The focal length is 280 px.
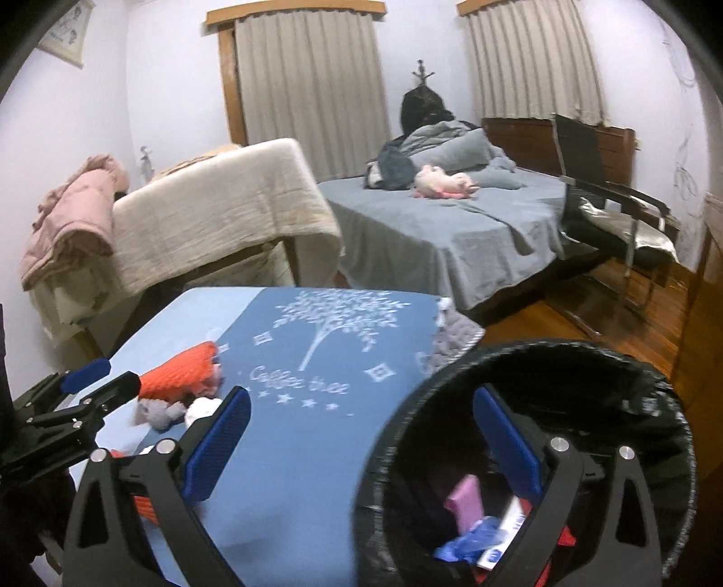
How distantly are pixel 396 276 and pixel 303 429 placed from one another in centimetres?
87.1

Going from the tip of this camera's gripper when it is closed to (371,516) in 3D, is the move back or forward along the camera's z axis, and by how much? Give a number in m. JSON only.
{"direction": "forward", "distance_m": 0.023}

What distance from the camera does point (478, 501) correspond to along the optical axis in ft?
0.71

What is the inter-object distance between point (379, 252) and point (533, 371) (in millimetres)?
942

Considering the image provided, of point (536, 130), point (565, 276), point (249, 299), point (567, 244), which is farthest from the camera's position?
point (536, 130)

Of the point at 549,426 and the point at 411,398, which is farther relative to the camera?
the point at 549,426

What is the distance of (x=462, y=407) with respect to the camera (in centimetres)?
26.8

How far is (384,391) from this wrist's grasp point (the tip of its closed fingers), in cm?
15.9

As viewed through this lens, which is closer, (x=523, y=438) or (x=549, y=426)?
(x=523, y=438)

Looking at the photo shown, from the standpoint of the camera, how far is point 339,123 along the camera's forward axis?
2294 mm

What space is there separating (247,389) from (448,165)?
1.58 metres

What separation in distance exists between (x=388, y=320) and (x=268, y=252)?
1.97 metres

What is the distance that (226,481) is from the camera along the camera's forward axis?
202 mm

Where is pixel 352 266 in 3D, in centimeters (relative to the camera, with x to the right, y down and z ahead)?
(-5.1, -22.8, 152.9)

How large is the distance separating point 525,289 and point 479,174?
740 mm

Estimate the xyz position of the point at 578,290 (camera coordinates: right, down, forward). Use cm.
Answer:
(118.1, -9.6, 117.0)

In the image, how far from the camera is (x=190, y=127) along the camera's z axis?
175.6 cm

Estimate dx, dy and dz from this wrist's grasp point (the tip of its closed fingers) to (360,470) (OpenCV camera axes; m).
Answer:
(-0.002, 0.101, 0.078)

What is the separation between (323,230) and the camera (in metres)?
0.67

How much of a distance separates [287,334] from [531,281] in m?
1.11

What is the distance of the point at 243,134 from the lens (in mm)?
2031

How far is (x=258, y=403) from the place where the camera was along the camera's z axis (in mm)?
285

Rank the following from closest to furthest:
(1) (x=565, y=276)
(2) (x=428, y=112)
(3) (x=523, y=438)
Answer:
(3) (x=523, y=438)
(1) (x=565, y=276)
(2) (x=428, y=112)

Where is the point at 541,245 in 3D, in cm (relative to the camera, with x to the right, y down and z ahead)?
(76.8, -26.6, 98.5)

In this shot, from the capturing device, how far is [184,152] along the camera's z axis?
184.4 cm

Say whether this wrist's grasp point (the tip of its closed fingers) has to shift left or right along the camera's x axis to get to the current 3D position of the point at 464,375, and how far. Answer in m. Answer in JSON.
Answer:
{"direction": "right", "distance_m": 0.105}

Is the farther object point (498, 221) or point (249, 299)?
point (498, 221)
